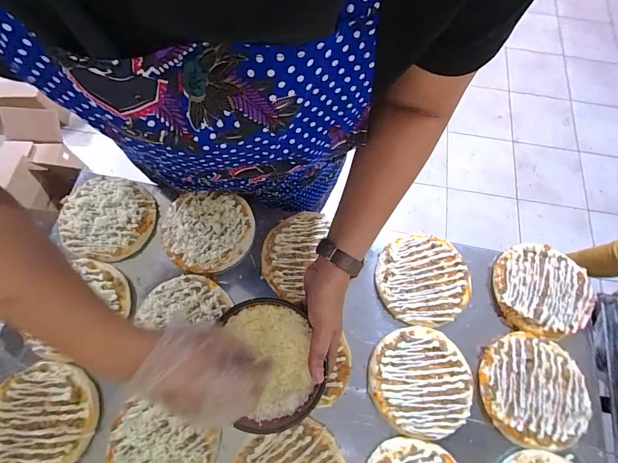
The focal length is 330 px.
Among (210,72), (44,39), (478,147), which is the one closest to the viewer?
(44,39)

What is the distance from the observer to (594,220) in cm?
150.7

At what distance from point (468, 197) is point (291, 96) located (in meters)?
1.52

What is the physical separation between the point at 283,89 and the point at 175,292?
0.41 m

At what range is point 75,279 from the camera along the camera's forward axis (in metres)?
0.29

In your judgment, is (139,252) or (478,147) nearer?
(139,252)

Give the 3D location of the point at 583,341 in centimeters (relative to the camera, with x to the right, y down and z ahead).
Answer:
(47.0, 18.9, 57.0)

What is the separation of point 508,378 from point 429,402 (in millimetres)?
127

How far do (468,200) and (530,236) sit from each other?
293mm

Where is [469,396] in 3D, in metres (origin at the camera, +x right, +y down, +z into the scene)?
(0.230, 0.237, 0.477)

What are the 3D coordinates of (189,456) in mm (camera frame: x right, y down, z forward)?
(-158, 298, 436)

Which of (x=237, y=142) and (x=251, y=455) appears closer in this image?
(x=237, y=142)

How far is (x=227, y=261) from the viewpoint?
53.2cm

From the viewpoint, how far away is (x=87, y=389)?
18.50 inches

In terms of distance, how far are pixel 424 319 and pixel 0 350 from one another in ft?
2.10

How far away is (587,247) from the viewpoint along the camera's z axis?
51.67 inches

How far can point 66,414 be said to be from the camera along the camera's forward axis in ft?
1.47

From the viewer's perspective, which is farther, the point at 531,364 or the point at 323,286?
the point at 531,364

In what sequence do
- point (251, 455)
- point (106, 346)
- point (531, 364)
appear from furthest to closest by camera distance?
point (531, 364) > point (251, 455) > point (106, 346)

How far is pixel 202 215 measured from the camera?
21.66 inches

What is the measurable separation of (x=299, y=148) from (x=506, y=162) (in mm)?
1690

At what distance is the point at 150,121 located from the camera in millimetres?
199

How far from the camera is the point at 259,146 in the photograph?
0.797 ft
